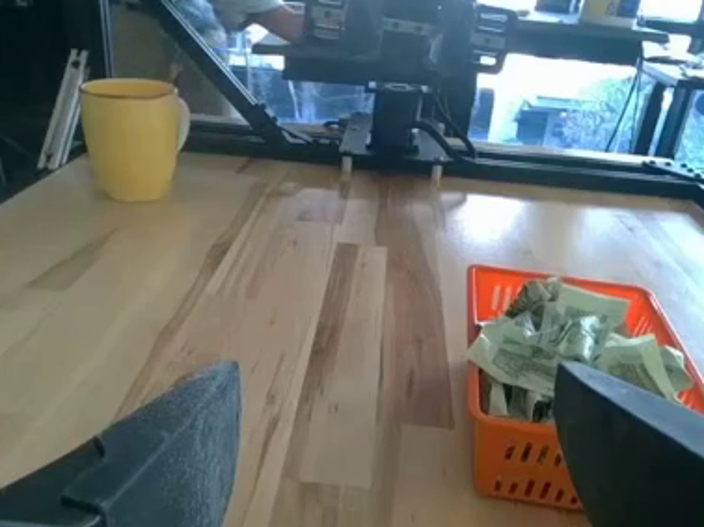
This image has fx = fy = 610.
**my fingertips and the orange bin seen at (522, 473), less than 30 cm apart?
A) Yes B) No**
A

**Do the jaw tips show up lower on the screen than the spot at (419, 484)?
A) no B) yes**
A

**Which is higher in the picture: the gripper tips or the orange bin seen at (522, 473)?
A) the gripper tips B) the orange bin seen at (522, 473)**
A

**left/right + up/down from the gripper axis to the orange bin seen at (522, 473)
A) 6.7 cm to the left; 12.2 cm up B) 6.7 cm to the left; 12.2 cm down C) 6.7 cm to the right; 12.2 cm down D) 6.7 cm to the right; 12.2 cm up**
C

